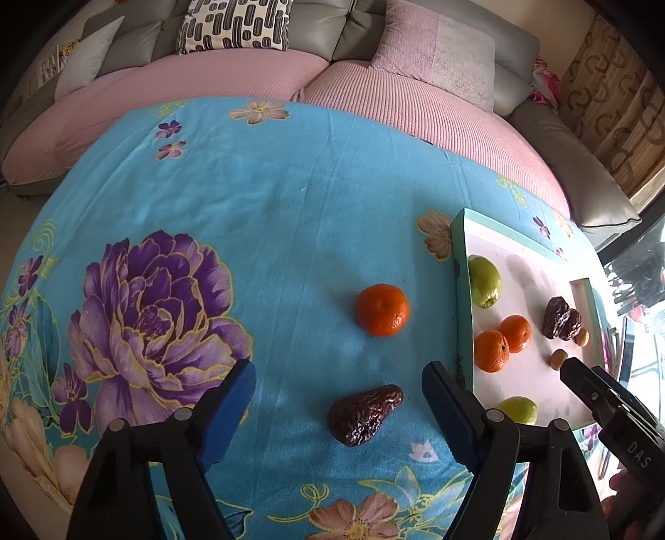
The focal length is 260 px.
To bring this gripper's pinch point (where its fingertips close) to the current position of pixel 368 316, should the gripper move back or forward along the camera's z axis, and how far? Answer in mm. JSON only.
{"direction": "forward", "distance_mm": 43}

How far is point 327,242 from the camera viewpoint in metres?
0.216

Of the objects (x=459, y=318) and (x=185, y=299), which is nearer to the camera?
(x=185, y=299)

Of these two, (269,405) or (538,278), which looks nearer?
(269,405)

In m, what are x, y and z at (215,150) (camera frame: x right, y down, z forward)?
(-0.143, -0.168, 0.240)

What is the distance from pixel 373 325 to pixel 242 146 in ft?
0.823

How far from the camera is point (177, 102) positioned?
27.3 cm

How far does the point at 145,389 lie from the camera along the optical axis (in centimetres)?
13.3

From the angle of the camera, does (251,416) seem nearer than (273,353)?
Yes

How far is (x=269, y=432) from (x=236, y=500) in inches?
2.28

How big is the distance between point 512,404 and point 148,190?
0.400 meters

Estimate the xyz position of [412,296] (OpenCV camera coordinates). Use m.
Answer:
(0.065, 0.003, 0.212)

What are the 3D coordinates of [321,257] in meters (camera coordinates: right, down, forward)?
(-0.013, -0.029, 0.209)

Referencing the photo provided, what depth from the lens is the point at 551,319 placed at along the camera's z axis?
0.708ft

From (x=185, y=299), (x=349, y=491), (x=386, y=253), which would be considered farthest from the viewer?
(x=386, y=253)

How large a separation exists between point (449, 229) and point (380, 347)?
165mm

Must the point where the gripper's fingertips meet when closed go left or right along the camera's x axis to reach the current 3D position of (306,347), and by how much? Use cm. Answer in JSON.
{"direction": "left", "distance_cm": 2.1}

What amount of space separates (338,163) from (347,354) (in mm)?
212

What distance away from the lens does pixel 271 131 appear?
27.1cm

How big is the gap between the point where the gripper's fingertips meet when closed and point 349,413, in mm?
39

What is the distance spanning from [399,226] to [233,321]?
0.178 m

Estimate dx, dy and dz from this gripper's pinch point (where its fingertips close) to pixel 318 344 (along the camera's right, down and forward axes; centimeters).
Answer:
(-1.3, 0.1, 4.8)

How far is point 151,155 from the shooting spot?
0.717ft

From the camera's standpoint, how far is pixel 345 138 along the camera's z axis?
29.0 centimetres

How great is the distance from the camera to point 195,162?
8.92 inches

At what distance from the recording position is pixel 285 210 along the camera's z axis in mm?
223

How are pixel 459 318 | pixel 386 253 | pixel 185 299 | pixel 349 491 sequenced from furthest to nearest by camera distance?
pixel 386 253 → pixel 459 318 → pixel 185 299 → pixel 349 491
